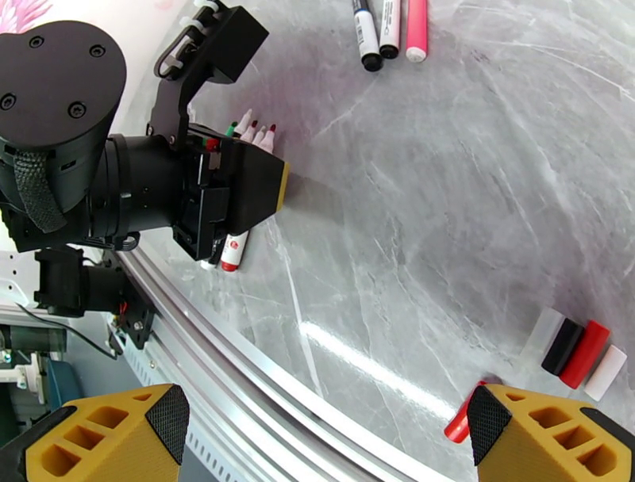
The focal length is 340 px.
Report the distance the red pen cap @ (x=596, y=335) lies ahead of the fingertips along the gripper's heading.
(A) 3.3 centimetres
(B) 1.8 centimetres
(A)
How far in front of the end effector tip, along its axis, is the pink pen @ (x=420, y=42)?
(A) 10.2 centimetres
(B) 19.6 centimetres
(B)
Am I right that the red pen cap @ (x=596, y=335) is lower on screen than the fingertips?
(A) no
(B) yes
(A)
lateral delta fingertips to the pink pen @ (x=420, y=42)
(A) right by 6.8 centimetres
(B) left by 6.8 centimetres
(A)
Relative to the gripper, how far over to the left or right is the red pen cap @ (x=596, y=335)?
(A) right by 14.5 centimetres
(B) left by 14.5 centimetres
(A)
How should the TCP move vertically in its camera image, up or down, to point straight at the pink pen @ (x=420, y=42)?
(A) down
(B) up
(B)
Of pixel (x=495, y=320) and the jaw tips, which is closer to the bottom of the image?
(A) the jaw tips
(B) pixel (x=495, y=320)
(A)
